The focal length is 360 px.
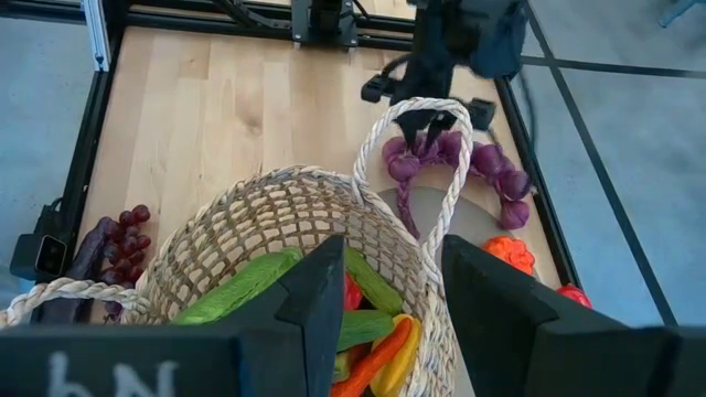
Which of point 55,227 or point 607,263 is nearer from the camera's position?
point 55,227

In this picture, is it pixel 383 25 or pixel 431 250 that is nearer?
pixel 431 250

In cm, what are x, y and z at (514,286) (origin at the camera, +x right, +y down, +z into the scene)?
(3.4, 1.9, 7.3)

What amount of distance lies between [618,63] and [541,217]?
2300 millimetres

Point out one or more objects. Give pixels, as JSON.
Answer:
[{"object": "loop handle", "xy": [425, 165]}]

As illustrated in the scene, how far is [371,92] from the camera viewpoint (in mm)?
476

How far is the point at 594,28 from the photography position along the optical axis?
7.763 feet

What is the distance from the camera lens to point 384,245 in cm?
41.4

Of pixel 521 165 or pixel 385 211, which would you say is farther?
pixel 521 165

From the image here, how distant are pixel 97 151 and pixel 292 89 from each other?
319 mm

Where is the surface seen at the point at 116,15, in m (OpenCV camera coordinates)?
(-0.399, -0.308, 0.599)

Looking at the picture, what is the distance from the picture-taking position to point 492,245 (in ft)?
1.768

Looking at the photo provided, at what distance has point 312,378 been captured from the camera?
0.073 meters

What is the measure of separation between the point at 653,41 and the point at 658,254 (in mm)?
1710

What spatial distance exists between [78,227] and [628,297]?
1.896 m

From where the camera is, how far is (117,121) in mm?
539

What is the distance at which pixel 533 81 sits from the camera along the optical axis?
1.997 meters

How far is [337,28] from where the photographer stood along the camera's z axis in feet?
2.226
